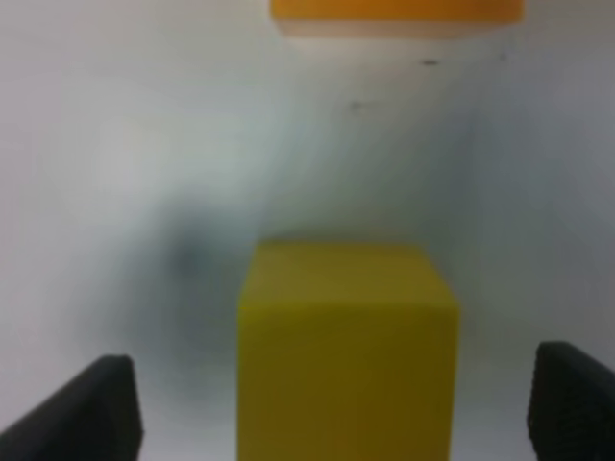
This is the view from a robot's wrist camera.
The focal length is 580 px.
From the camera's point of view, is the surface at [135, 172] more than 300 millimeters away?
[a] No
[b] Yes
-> [a] No
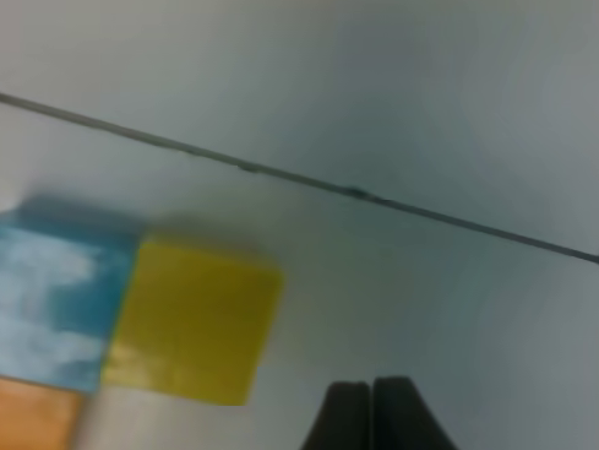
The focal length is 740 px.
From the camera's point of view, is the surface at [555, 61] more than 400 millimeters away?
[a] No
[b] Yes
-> [a] No
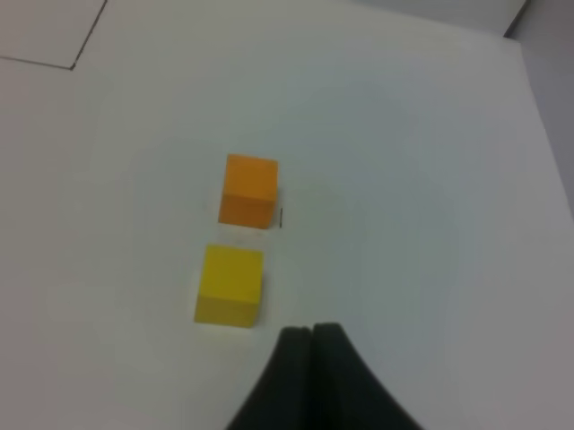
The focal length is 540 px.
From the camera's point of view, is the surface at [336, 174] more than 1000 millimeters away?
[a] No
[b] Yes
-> [a] No
